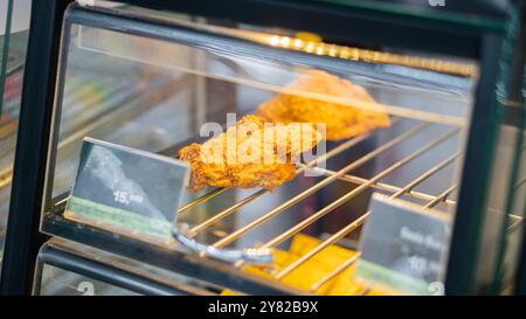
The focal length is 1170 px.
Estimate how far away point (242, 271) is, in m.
0.926
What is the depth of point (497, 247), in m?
0.902
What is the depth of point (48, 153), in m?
0.986
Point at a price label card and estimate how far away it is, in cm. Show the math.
Pixel: (127, 191)
Opposite edges: (75, 178), (178, 203)
Span in the image = √((178 − 75)² + (203 − 178)²) = 106 px
Physical span ≈ 8.5 cm
Depth = focal length × physical span / span in the image = 1170 × 8.5 / 106 = 93.8 cm
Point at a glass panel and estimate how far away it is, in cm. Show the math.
Pixel: (249, 84)
Opposite edges: (56, 102), (463, 144)
Span in the image = √((463 − 56)² + (144 − 102)²) = 409 px
Physical span ≈ 36.3 cm
Depth = focal length × physical span / span in the image = 1170 × 36.3 / 409 = 103.8 cm
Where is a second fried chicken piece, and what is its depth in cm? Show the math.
Pixel: (249, 154)
Opposite edges: (192, 168), (320, 137)
Span in the image = √((320 − 192)² + (168 − 137)²) = 132 px
Physical span ≈ 11.7 cm
Depth = focal length × physical span / span in the image = 1170 × 11.7 / 132 = 103.7 cm
